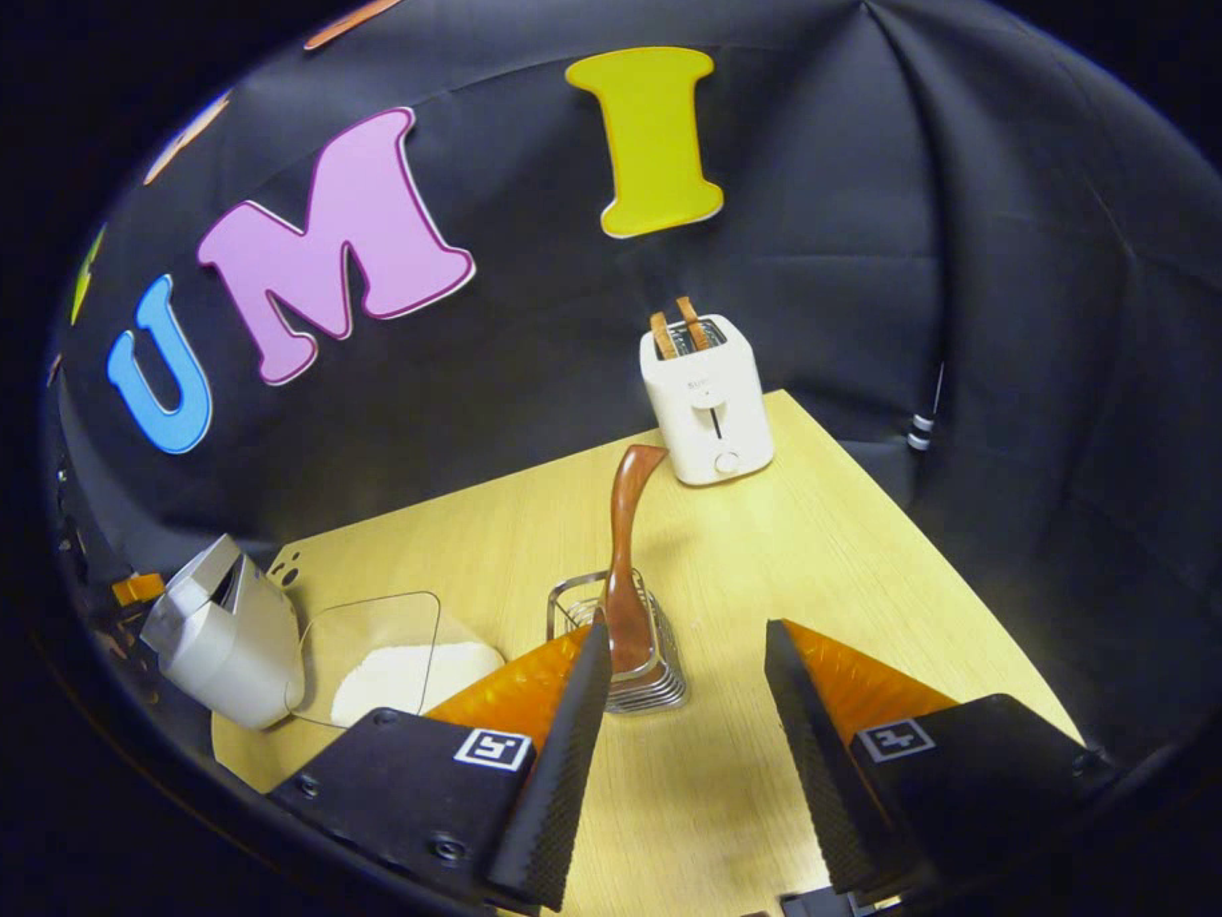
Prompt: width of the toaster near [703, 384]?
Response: Close to 11.4 cm.

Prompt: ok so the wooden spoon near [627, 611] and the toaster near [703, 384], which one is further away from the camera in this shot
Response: the toaster

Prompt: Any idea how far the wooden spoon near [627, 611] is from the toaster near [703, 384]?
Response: About 26.6 cm.

